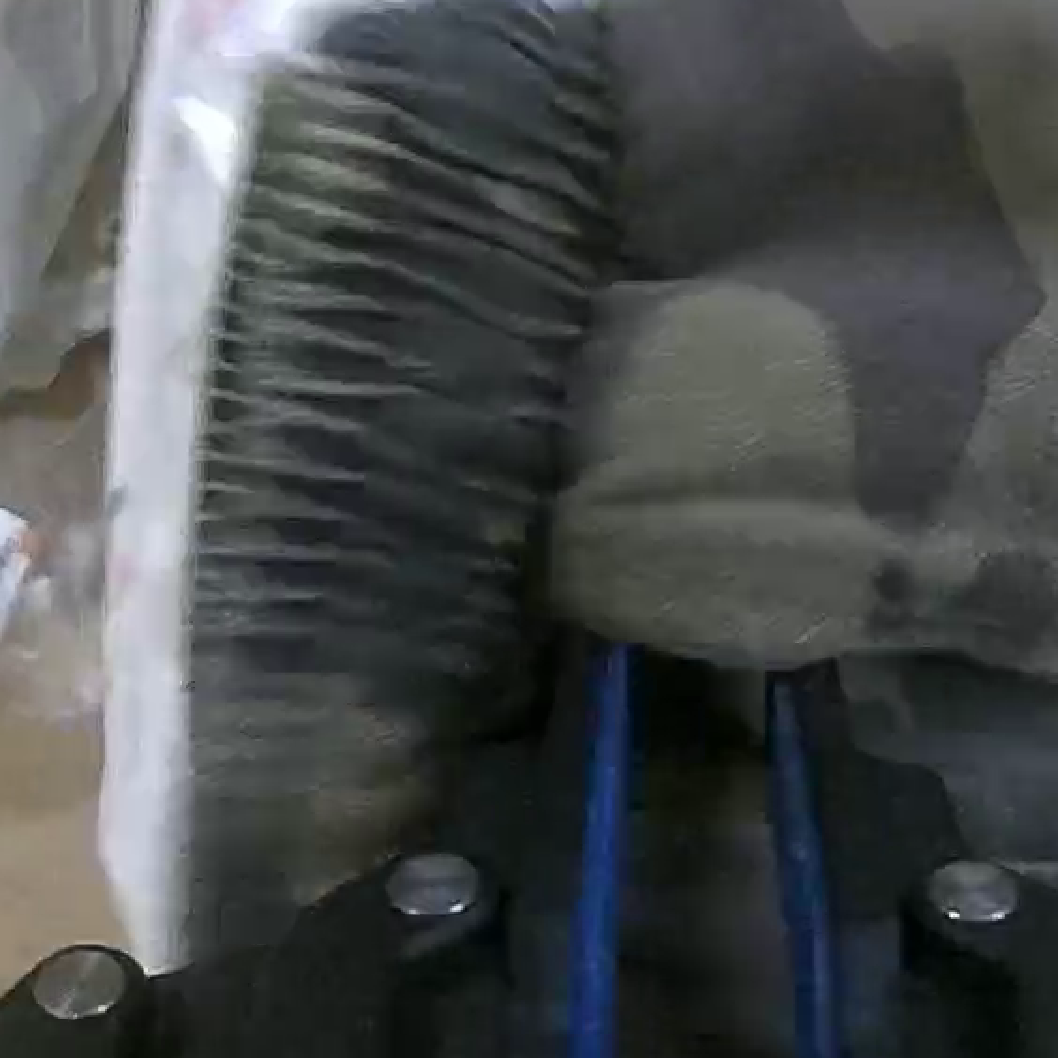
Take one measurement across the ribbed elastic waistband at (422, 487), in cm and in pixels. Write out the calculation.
Physical size ≈ 3.8 cm
Endpoints: (195, 445), (551, 511)
Apparent size = √((551 - 195)² + (511 - 445)²) = 362 px
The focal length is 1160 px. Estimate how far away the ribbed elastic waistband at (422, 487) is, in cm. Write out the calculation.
Distance = focal length · physical size / apparent size = 1160 · 3.8 / 362 = 12.2 cm
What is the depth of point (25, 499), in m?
0.51
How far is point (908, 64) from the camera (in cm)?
12.8
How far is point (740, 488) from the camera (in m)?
0.12
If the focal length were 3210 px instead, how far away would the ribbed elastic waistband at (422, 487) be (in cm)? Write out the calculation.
Distance = focal length · physical size / apparent size = 3210 · 3.8 / 362 = 33.7 cm
